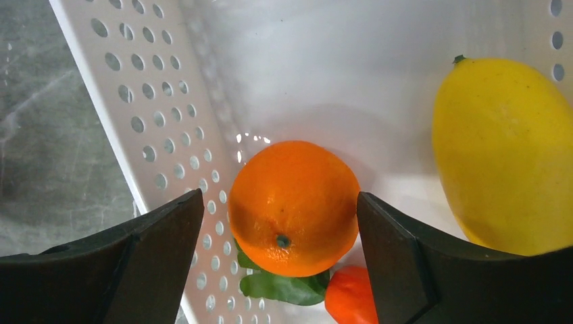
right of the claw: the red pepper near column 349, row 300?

Yes.

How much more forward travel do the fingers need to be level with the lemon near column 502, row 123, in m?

0.011m forward.

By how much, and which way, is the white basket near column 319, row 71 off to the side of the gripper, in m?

Approximately 0.022m to the right.

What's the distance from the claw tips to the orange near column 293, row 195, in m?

I'd put it at 0.019m.

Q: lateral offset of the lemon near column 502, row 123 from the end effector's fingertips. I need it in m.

Roughly 0.096m to the right.

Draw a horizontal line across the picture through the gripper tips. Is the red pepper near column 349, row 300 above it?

No.

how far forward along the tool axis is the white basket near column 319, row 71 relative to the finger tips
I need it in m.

Looks like 0.077m.

